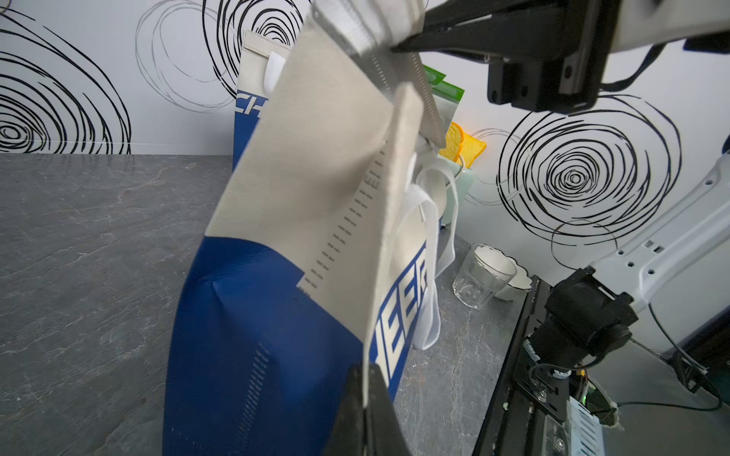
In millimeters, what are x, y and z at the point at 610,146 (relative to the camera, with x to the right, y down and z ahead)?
(528, -169, 544)

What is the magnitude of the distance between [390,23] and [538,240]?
70.1 cm

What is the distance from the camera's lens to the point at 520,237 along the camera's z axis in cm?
67.8

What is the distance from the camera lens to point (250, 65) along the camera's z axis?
1.291 feet

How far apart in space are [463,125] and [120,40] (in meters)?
0.760

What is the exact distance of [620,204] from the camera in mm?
554

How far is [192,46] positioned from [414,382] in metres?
0.704

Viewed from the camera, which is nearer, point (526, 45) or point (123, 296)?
point (526, 45)

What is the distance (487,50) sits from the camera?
0.421 feet

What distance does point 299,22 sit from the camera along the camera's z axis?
65.6 centimetres

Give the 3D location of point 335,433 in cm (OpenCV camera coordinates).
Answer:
(-0.7, 4.6, 6.2)

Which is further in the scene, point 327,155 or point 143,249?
point 143,249

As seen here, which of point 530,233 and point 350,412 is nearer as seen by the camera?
point 350,412

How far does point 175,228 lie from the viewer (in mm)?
379

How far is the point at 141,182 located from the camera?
1.438 ft

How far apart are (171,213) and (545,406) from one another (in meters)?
0.601

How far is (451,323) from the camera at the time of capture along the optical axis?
419mm
